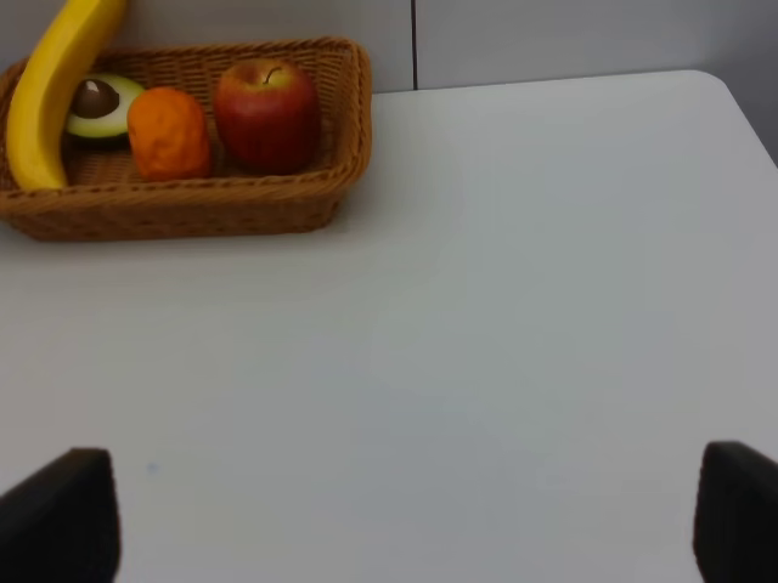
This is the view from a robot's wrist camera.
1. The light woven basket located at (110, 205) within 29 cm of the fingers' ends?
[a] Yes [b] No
[b] No
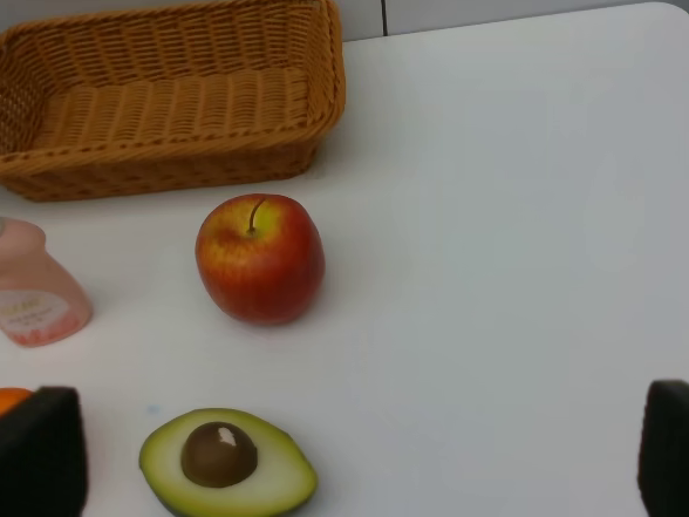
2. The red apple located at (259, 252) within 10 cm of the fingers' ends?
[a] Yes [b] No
[b] No
